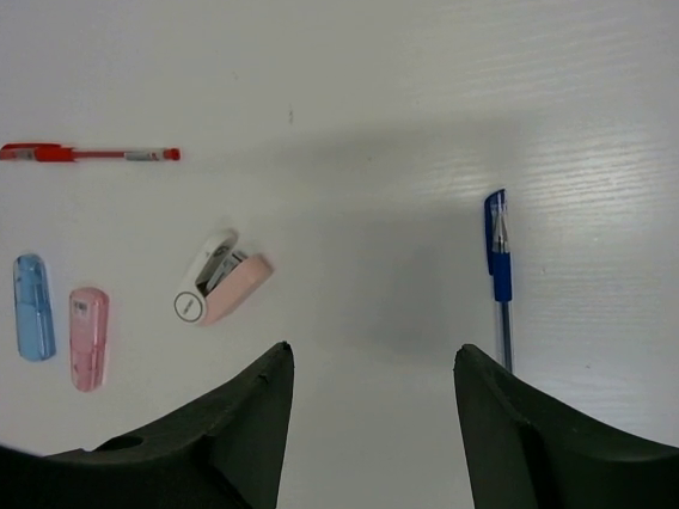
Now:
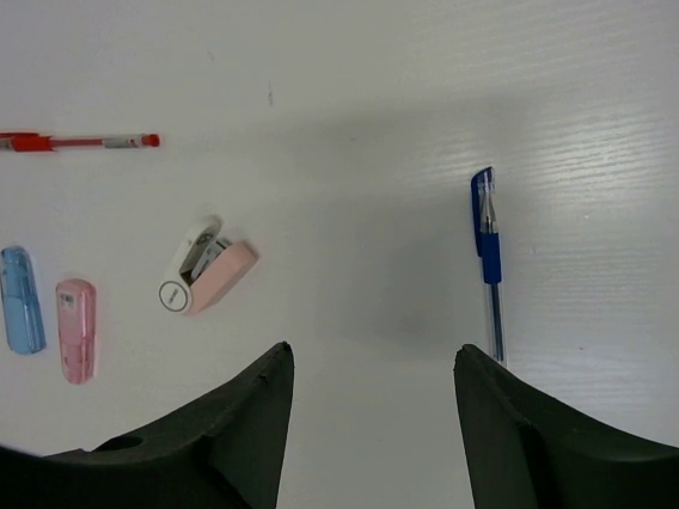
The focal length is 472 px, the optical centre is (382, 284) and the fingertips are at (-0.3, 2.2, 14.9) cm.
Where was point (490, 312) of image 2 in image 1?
[500, 329]
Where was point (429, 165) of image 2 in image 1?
[443, 185]
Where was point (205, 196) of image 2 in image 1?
[222, 209]
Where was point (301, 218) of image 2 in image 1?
[316, 233]
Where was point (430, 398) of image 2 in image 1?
[436, 411]
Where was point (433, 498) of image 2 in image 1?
[435, 507]
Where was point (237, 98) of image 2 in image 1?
[256, 116]
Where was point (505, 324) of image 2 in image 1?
[514, 342]
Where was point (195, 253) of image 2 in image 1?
[211, 265]
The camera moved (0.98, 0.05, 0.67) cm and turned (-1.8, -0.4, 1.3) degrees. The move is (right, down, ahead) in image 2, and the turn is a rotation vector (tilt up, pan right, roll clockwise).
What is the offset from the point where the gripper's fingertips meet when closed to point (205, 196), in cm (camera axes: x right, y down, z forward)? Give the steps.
Match in image 1: (222, 209)
Lens distortion: small
With the camera's turn undone = (222, 209) rotated by (1.8, 0.4, -1.3) degrees = (223, 198)
Shift in x = 223 - 205 = 18 px
Pixels from centre = 223 - 382 = -159 px
Depth = (focal length * move right - pixels from centre * move ahead) / shift = (472 * 0.98 - (-159) * 0.67) / 18 = (462.56 - (-106.53)) / 18 = 569.09 / 18 = 31.6 cm
Right of the camera = (x - centre x) * depth / focal length = (205 - 382) * 31.6 / 472 = -11.8 cm
Down from the camera = (y - centre y) * depth / focal length = (196 - 284) * 31.6 / 472 = -5.9 cm
Offset = (right, down, depth) - fingertips = (-11.8, -5.9, 31.6) - (-0.3, 2.2, 14.9) = (-11.5, -8.1, 16.7) cm
Between the fingers? no
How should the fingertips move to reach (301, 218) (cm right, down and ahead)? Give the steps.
Match in image 1: (316, 233)
Lens distortion: small
With the camera's turn undone = (316, 233) rotated by (1.8, 0.4, -1.3) degrees = (318, 219)
Shift in x = 318 - 301 = 17 px
Pixels from centre = 318 - 382 = -64 px
Depth = (focal length * move right - pixels from centre * move ahead) / shift = (472 * 0.98 - (-64) * 0.67) / 17 = (462.56 - (-42.88)) / 17 = 505.44 / 17 = 29.7 cm
Right of the camera = (x - centre x) * depth / focal length = (301 - 382) * 29.7 / 472 = -5.1 cm
Down from the camera = (y - centre y) * depth / focal length = (218 - 284) * 29.7 / 472 = -4.2 cm
Offset = (right, down, depth) - fingertips = (-5.1, -4.2, 29.7) - (-0.3, 2.2, 14.9) = (-4.8, -6.4, 14.8) cm
Between the fingers? no
